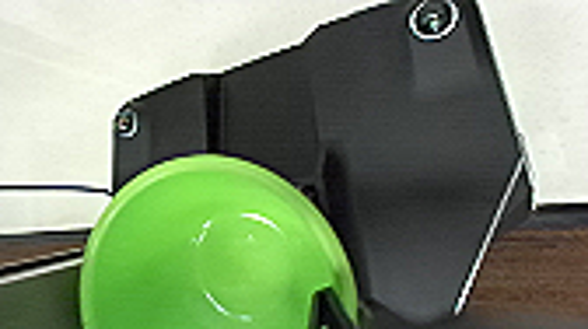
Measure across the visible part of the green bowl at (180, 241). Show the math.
Physical span ≈ 12.5 cm
Endpoints: (89, 241), (337, 241)
Apparent span = 337 - 89 = 248 px
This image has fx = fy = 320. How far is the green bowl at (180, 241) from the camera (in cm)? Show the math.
Distance = focal length × physical span / apparent span = 320 × 12.5 / 248 = 16.1 cm
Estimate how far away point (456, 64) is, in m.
0.383
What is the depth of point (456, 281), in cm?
33.8
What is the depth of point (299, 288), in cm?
16.2
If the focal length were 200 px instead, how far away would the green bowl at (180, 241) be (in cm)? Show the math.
Distance = focal length × physical span / apparent span = 200 × 12.5 / 248 = 10.1 cm
